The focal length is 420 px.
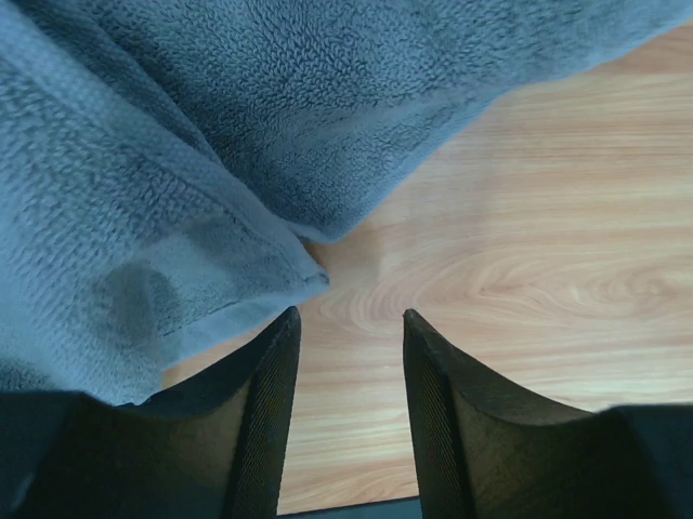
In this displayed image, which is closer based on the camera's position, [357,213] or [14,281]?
[14,281]

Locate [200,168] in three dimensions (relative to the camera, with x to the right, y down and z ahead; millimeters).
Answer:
(-32, -20, 88)

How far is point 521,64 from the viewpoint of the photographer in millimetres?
102

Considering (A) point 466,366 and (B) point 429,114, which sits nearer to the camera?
(A) point 466,366

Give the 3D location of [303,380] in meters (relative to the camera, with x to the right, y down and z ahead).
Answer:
(-0.023, 0.054, 0.194)

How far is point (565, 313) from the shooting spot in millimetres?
195

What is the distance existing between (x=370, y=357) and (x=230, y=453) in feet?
0.430

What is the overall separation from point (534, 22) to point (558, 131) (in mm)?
57

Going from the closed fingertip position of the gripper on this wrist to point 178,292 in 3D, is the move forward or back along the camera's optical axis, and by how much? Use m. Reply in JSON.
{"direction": "back", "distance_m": 0.024}

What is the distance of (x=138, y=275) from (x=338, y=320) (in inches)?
3.43

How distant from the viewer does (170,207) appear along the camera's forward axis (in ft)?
0.288

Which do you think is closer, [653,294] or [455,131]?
[455,131]

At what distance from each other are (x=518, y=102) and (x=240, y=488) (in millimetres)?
131

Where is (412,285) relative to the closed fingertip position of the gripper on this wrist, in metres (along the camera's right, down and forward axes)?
(0.025, -0.011, 0.023)

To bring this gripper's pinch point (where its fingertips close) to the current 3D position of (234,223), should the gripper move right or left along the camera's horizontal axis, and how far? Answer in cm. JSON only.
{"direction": "left", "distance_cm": 2.8}

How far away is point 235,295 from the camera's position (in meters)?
0.138

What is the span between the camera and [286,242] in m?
0.122

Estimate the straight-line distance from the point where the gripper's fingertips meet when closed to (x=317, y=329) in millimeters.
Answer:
32

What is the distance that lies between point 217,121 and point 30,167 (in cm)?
4.2

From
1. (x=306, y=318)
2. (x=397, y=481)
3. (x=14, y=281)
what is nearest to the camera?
(x=14, y=281)

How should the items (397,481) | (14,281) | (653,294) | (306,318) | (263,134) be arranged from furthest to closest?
(397,481) → (653,294) → (306,318) → (263,134) → (14,281)

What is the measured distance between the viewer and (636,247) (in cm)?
17.9

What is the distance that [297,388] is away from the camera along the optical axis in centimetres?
19.6

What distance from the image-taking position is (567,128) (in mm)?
142

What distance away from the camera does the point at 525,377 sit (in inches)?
8.63

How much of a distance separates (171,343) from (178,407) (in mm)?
80

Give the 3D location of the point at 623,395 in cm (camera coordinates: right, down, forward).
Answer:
(15.8, 7.8, 24.5)
